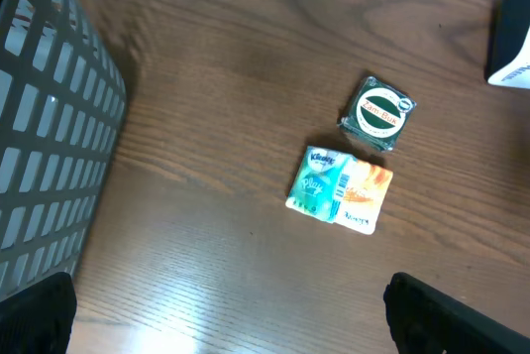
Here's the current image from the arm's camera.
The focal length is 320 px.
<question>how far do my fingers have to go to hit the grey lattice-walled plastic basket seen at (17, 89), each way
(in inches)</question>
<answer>left by 4.4; up by 1.6; forward by 4.0</answer>
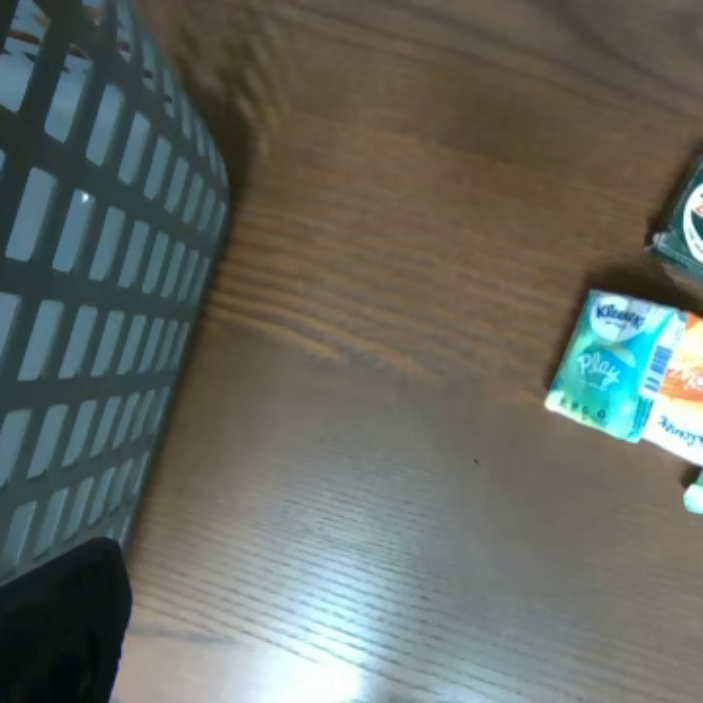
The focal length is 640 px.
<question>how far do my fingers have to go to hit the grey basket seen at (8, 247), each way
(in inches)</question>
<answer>left by 4.6; up by 0.8; forward by 4.0</answer>
